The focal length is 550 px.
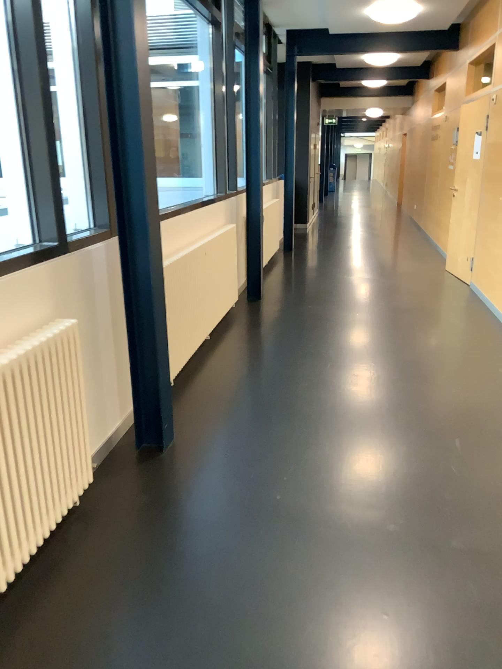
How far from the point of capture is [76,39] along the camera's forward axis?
8.53 feet

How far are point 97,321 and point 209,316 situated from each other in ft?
6.49

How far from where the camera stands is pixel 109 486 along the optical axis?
2561 millimetres

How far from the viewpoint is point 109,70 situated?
2559mm

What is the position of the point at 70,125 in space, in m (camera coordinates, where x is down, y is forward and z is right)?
(-0.89, 2.43, -0.79)

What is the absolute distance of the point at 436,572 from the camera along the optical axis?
2021 mm

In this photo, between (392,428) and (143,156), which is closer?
(143,156)

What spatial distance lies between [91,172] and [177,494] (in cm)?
162

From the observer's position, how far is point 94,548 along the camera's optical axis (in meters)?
2.15

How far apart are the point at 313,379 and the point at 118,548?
193cm

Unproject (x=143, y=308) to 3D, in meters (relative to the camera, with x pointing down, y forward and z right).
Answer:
(-0.09, 2.69, -0.51)

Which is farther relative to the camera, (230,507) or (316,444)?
(316,444)

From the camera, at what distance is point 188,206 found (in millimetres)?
4168

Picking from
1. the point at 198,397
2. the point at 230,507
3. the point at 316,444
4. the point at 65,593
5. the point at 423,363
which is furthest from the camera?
the point at 423,363

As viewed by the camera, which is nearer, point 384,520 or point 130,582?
point 130,582

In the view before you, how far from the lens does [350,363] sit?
13.2ft

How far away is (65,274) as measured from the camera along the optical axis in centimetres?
238

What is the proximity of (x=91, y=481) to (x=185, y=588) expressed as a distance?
0.82 metres

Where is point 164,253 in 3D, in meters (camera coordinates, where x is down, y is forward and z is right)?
(-0.49, 3.72, -0.57)

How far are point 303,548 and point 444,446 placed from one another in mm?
1108

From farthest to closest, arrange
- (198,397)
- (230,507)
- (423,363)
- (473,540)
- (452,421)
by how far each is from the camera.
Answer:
1. (423,363)
2. (198,397)
3. (452,421)
4. (230,507)
5. (473,540)

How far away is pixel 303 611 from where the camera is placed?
1849 mm

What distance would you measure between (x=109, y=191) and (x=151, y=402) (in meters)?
1.10
